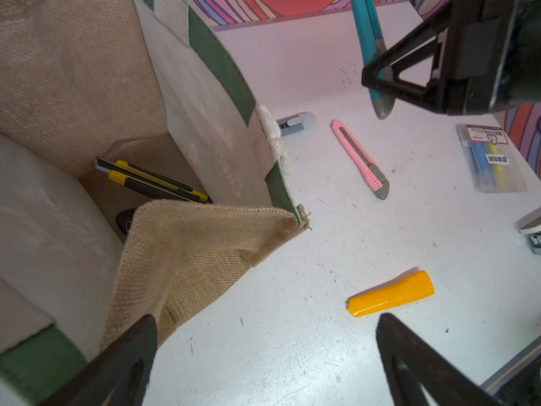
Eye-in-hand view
Q1. Robot, how far are your fingertips from the pink knife at [376, 181]? Roughly is fine. Spell it out.
A1. thirty-six centimetres

